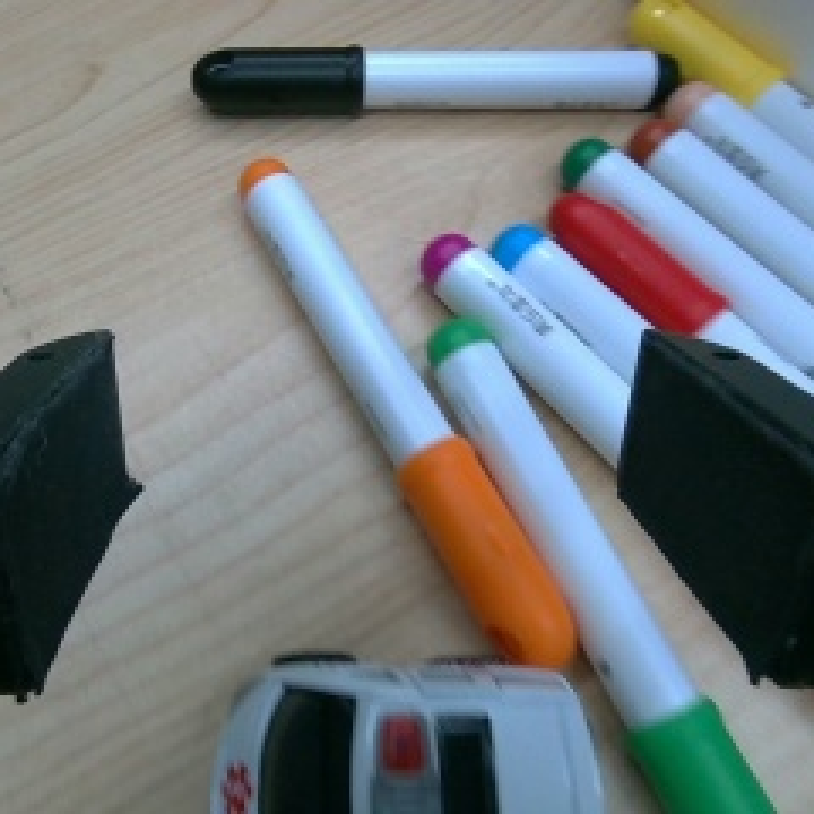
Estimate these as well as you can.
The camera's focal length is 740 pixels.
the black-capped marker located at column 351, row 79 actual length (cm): 13.3
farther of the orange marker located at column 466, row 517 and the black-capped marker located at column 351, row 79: black-capped marker
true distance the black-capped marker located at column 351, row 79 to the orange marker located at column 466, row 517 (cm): 12.5
